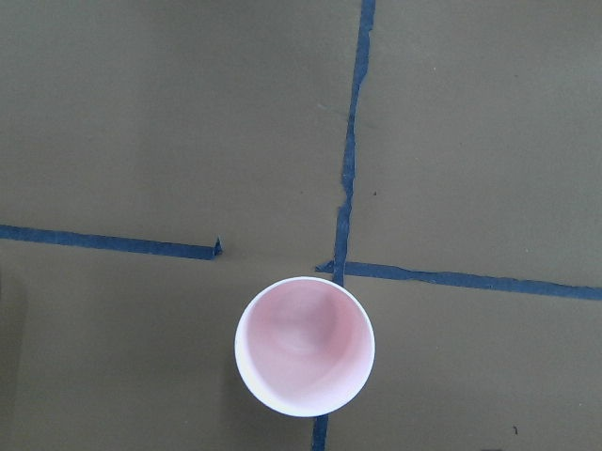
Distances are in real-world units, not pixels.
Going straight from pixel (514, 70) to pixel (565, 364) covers 22.1 centimetres.
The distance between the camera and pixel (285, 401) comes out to 24.2 centimetres.
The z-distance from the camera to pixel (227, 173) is 32.1 centimetres.
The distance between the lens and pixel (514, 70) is 32.2 centimetres.
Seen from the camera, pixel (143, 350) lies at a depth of 31.9 centimetres.
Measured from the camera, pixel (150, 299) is 32.0 centimetres away.
